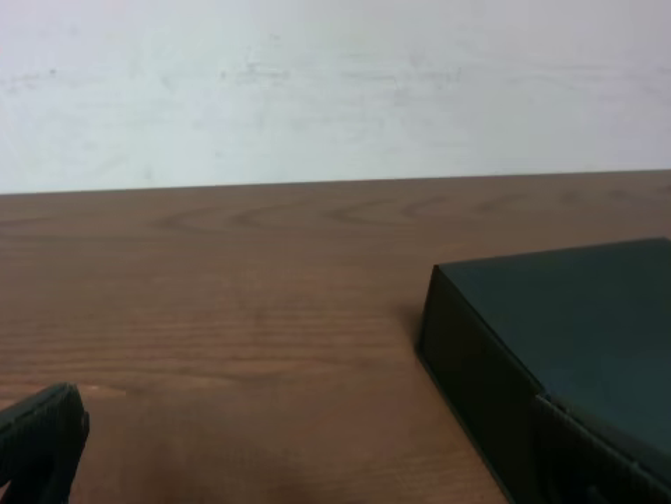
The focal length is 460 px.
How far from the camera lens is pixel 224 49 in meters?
0.51

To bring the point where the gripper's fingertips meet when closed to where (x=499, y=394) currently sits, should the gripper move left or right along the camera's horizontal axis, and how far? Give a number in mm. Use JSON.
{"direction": "right", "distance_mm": 97}

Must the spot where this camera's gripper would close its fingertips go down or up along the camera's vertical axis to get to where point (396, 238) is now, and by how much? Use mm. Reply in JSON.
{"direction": "up", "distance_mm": 49}

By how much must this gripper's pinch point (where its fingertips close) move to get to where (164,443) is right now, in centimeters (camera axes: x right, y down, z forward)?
(-9.8, 8.3, 17.5)

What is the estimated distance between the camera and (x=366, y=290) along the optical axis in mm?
421

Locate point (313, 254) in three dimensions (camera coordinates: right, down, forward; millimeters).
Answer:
(-23, 2, 467)

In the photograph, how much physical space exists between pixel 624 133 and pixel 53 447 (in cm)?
83.1

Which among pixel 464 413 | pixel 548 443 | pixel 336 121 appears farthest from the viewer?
pixel 336 121

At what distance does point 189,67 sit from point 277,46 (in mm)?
105

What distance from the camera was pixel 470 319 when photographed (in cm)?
27.4

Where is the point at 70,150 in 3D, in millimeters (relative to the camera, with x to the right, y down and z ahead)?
(-319, -122, 525)

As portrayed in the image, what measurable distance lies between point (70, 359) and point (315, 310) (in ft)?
0.63

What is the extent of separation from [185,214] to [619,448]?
0.51 m

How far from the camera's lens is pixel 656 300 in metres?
0.29

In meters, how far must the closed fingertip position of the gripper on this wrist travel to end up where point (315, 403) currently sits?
0.22

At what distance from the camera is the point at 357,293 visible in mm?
415

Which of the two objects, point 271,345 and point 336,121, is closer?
point 271,345

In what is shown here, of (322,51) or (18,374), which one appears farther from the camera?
(322,51)

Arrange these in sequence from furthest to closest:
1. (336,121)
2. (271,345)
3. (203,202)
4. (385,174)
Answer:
1. (385,174)
2. (336,121)
3. (203,202)
4. (271,345)

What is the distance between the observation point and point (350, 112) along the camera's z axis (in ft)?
1.92

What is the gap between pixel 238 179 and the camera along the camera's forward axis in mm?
593

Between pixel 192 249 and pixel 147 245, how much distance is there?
0.158 feet

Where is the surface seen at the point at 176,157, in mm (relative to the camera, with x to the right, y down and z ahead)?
(-200, -119, 559)

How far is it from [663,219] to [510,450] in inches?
19.26

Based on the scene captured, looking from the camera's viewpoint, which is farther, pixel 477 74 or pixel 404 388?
pixel 477 74

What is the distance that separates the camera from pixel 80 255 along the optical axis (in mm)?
435

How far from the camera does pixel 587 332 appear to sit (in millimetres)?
260
